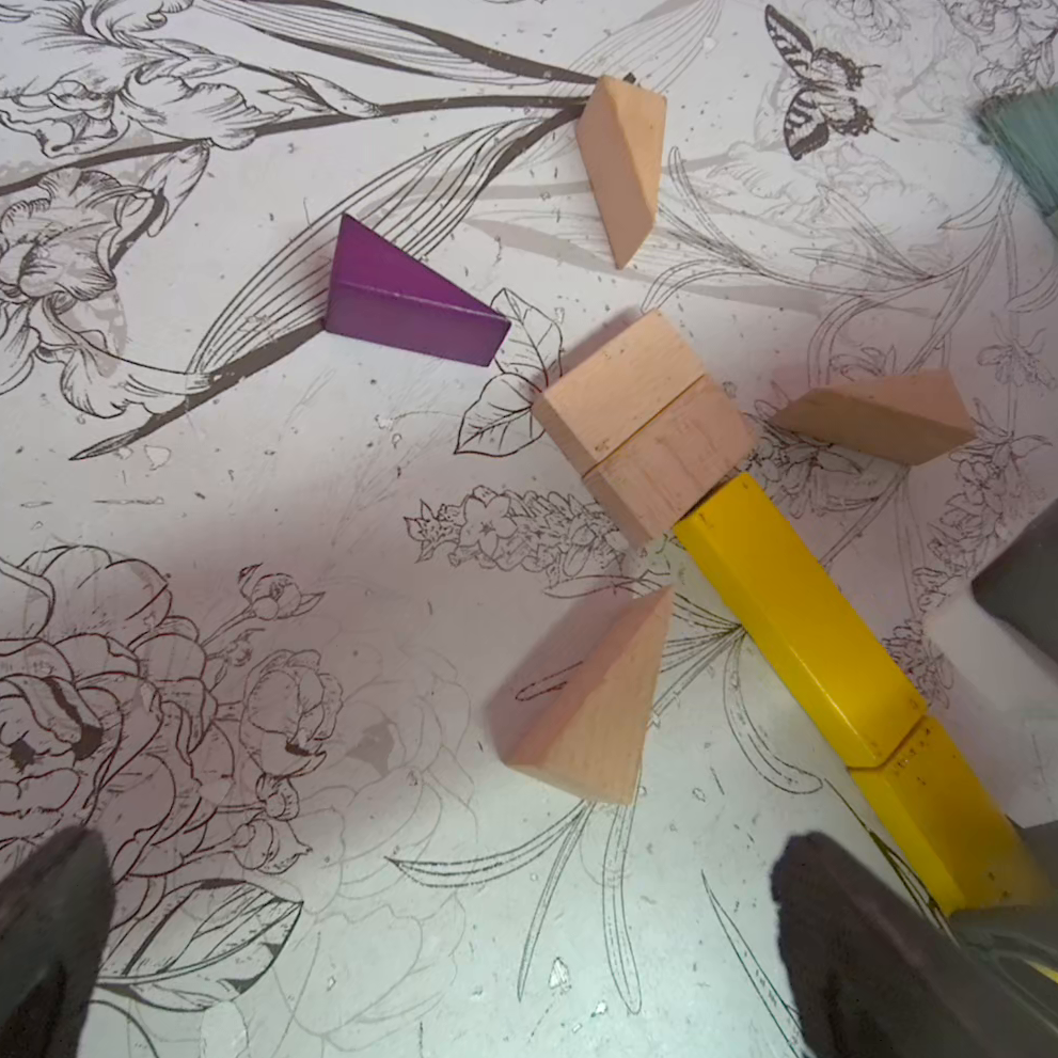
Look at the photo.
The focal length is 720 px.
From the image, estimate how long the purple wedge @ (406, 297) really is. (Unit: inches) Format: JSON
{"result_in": 2.4}
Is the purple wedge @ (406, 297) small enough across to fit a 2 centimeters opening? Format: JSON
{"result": false}
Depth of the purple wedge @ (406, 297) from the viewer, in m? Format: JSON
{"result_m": 0.224}
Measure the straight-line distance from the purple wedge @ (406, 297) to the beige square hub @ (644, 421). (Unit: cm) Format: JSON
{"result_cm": 9.0}
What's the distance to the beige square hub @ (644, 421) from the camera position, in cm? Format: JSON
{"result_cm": 24.7}
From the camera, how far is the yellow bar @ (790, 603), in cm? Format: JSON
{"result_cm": 23.5}
